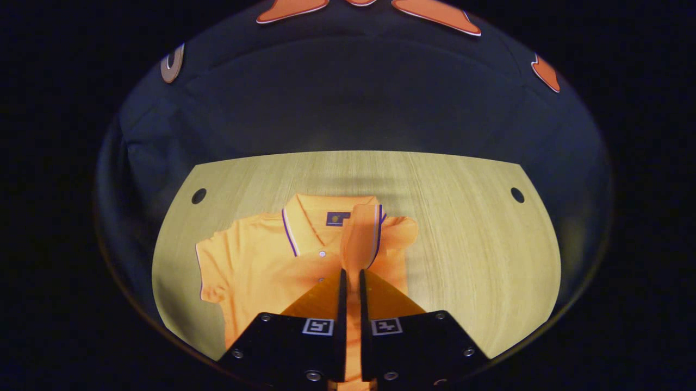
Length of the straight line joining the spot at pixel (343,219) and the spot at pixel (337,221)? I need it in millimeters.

Around 11 mm.

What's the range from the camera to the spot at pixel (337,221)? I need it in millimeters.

I'd estimate 294 mm.

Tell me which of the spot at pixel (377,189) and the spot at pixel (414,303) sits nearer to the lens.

The spot at pixel (414,303) sits closer.

